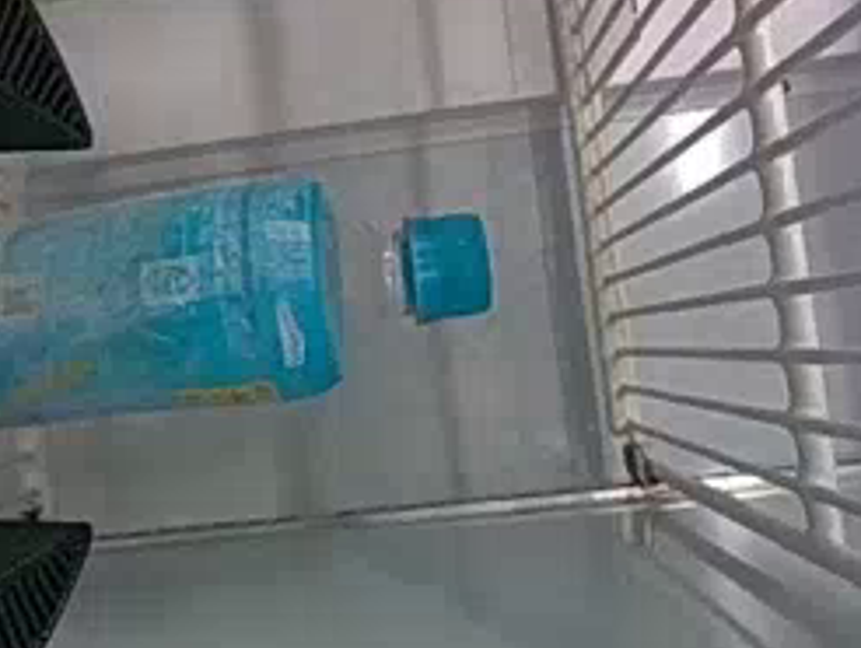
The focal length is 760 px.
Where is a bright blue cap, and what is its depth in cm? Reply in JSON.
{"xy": [449, 267], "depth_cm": 20.3}
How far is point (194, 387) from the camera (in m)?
0.204
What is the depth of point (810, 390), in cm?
19.1
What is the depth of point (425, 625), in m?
0.210
